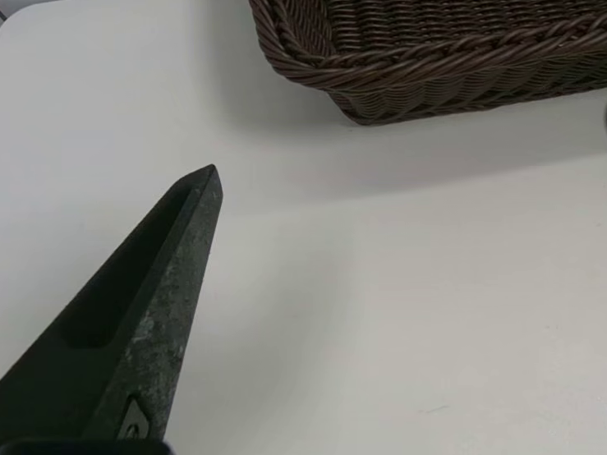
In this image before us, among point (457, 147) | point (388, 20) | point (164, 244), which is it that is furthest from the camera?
point (388, 20)

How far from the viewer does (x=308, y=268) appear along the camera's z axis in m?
0.312

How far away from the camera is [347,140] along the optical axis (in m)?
0.340

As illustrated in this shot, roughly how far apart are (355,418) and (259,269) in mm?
99

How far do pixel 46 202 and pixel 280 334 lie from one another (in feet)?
0.595

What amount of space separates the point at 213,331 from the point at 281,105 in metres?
0.153

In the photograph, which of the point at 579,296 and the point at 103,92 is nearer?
the point at 579,296

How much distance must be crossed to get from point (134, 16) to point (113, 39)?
2.6 centimetres

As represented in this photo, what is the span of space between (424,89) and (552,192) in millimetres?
101

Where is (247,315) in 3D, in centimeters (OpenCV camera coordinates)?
(-3.0, 4.9, 30.8)

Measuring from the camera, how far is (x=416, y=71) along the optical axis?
0.234 metres

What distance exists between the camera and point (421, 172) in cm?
32.1

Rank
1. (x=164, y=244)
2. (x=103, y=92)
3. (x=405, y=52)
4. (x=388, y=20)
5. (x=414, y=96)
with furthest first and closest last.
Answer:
(x=103, y=92) → (x=388, y=20) → (x=414, y=96) → (x=405, y=52) → (x=164, y=244)

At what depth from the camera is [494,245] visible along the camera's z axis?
296 millimetres

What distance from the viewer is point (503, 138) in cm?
32.0

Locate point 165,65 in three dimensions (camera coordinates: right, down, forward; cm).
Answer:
(-9.8, -11.7, 39.1)

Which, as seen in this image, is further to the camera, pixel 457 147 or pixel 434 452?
pixel 457 147

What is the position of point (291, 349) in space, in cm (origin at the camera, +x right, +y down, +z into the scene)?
(-0.6, 6.6, 29.7)

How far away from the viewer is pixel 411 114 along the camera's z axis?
1.062 feet

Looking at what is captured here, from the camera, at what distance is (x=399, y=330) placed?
11.37 inches

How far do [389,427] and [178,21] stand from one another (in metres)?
0.322

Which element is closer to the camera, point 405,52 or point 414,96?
point 405,52

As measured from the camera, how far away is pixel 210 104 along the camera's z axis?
37.0 centimetres
